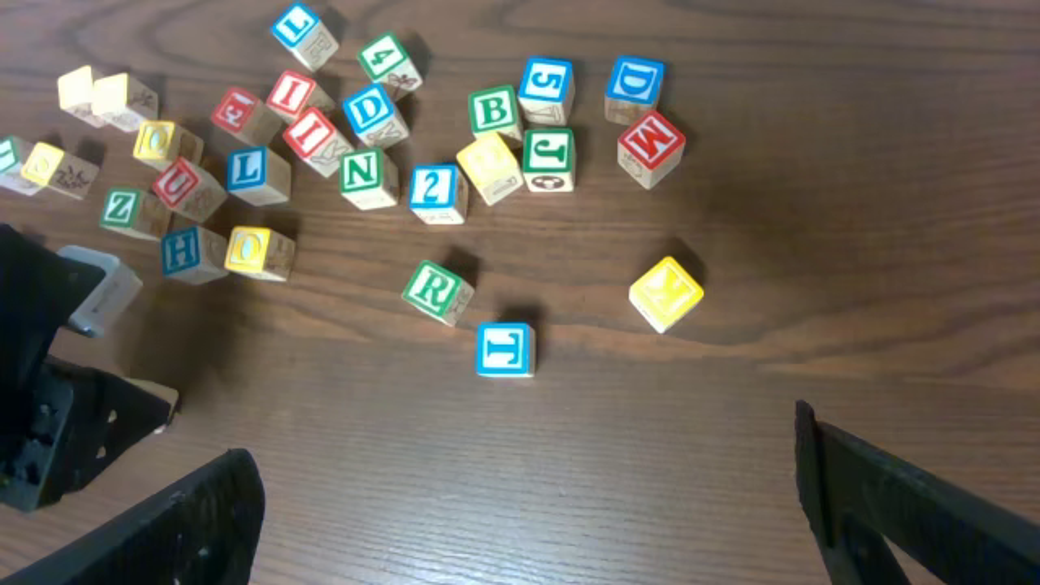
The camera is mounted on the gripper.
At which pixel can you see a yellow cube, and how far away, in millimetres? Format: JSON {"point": [667, 293], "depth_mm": 297}
